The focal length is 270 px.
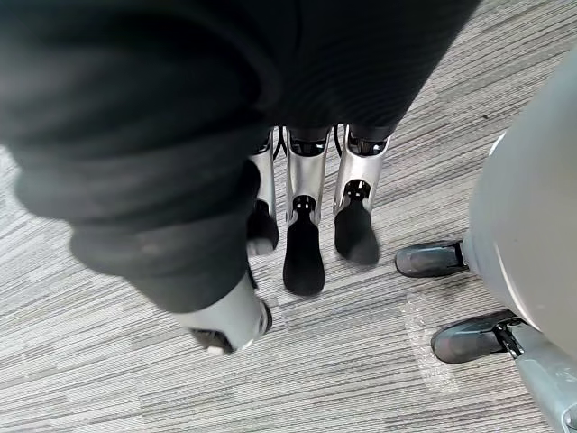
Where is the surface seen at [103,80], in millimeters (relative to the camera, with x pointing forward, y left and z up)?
(35, 23, 19)

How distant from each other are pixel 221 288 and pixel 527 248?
178 millimetres

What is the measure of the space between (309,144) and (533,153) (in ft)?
0.38

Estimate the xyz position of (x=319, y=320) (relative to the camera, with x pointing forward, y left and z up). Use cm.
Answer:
(61.1, -8.7, -21.2)

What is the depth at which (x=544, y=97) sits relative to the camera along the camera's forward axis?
0.13 m

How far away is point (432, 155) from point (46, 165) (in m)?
0.63

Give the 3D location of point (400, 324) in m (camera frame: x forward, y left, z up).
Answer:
(0.556, -0.245, -0.200)

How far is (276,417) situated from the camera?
0.63m

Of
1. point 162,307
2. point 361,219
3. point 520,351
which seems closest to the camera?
point 162,307

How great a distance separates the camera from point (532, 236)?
0.490 feet

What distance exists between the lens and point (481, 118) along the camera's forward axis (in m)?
0.52

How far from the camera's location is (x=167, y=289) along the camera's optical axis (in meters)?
0.06

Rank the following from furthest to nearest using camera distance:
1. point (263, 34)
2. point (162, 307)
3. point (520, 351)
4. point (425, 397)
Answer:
point (425, 397)
point (520, 351)
point (162, 307)
point (263, 34)

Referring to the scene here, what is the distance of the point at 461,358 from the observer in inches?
19.95

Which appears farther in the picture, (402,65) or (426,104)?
(426,104)

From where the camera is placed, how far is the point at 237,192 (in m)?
0.06

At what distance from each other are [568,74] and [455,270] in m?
0.47

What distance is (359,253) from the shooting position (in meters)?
0.11

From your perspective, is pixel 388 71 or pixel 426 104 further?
pixel 426 104

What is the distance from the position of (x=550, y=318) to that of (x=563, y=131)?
0.357 ft

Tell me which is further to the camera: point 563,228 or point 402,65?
point 563,228

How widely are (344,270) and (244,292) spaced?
0.55 metres

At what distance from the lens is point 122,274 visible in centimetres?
6.0
